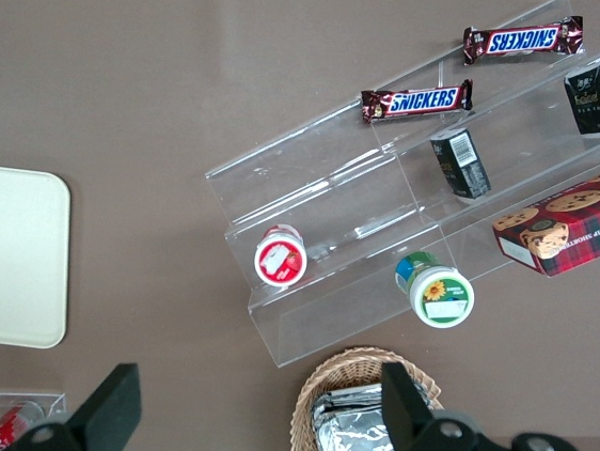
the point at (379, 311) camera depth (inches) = 20.4
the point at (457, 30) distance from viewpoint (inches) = 21.5
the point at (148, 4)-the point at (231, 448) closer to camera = point at (148, 4)
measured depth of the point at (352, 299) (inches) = 22.3
